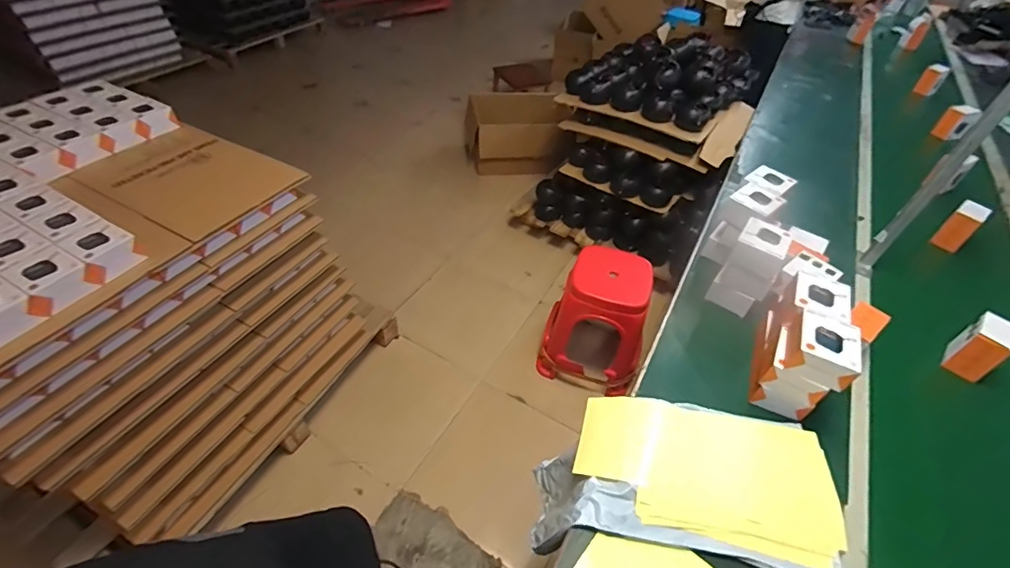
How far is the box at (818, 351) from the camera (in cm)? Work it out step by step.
Endpoints: (823, 316), (824, 386)
Physical size ≈ 12.6 cm
Size in the image = √((824 − 823)² + (386 − 316)²) = 70 px
Focal length ≈ 460 px
Distance from the camera = focal length × physical size ÷ size in the image = 460 × 12.6 ÷ 70 = 82.8 cm
